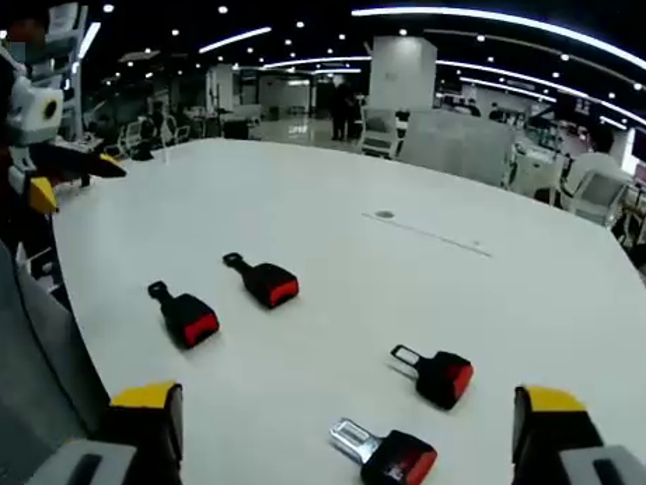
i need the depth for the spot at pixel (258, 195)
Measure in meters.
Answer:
About 0.761 m.
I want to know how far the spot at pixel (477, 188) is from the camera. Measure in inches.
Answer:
Looks like 36.8 in.
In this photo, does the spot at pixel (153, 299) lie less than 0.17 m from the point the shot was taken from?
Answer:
No.
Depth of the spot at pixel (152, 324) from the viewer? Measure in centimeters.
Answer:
The spot at pixel (152, 324) sits about 32.6 cm away.
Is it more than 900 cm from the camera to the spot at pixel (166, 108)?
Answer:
No.
